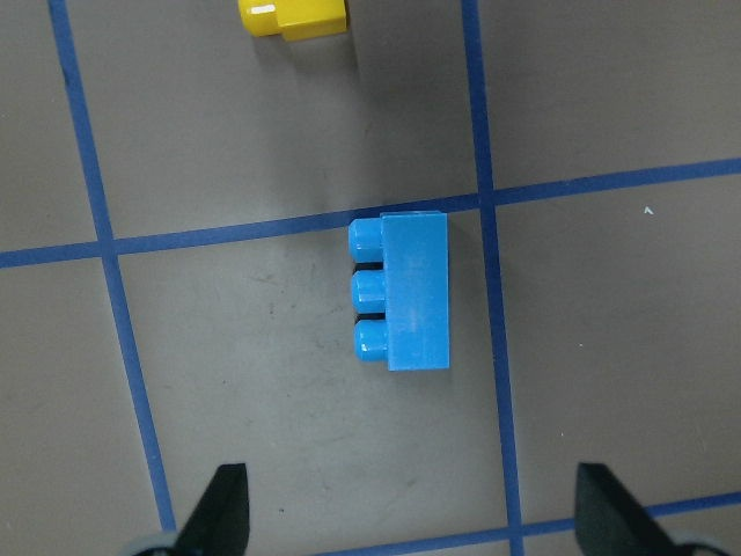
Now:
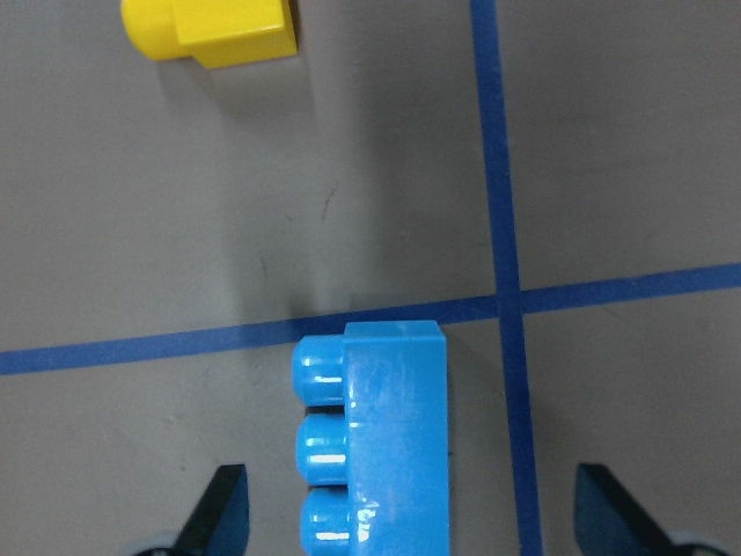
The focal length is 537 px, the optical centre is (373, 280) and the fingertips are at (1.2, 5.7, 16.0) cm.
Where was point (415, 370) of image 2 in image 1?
[428, 236]
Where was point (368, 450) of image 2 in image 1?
[399, 288]
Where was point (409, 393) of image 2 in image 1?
[424, 251]
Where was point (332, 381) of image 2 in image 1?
[375, 247]
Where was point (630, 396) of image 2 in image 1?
[566, 259]
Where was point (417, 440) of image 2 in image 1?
[430, 281]
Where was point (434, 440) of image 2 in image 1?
[440, 281]
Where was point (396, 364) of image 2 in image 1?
[416, 233]
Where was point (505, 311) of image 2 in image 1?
[483, 203]
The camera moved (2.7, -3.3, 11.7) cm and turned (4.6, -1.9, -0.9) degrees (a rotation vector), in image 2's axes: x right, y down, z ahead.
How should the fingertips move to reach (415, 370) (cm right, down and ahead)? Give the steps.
Match in image 1: (428, 236)
Lens distortion: small
Corrected for the turn = (428, 236) rotated by (-4.6, 1.9, 0.9) degrees = (446, 280)
Disparity in y = 280 - 370 = -90 px
Pixels from centre = 280 - 280 = 0 px
Depth = (focal length · move down - pixels from centre · move ahead) / disparity = (537 · (-3.3) - 0 · 11.7) / (-90) = (-1772.1 - 0) / (-90) = -1772.1 / (-90) = 19.7 cm
Right of the camera = (x - centre x) · depth / focal length = (415 - 373) · 19.7 / 537 = 1.5 cm
Down from the camera = (y - centre y) · depth / focal length = (370 - 280) · 19.7 / 537 = 3.3 cm
Offset = (right, down, depth) - fingertips = (1.5, 3.3, 19.7) - (1.2, 5.7, 16.0) = (0.3, -2.4, 3.7) cm
Is that point where the fingertips would close? no
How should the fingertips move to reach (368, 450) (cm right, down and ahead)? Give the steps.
Match in image 1: (399, 288)
Lens distortion: small
Corrected for the turn = (399, 288) rotated by (-4.6, 1.9, 0.9) degrees = (417, 332)
Disparity in y = 332 - 450 = -118 px
Pixels from centre = 332 - 280 = 52 px
Depth = (focal length · move down - pixels from centre · move ahead) / disparity = (537 · (-3.3) - 52 · 11.7) / (-118) = (-1772.1 - 608.4) / (-118) = -2380.5 / (-118) = 20.2 cm
Right of the camera = (x - centre x) · depth / focal length = (368 - 373) · 20.2 / 537 = -0.2 cm
Down from the camera = (y - centre y) · depth / focal length = (450 - 280) · 20.2 / 537 = 6.4 cm
Offset = (right, down, depth) - fingertips = (-0.2, 6.4, 20.2) - (1.2, 5.7, 16.0) = (-1.4, 0.7, 4.2) cm
Is that point where the fingertips would close? no
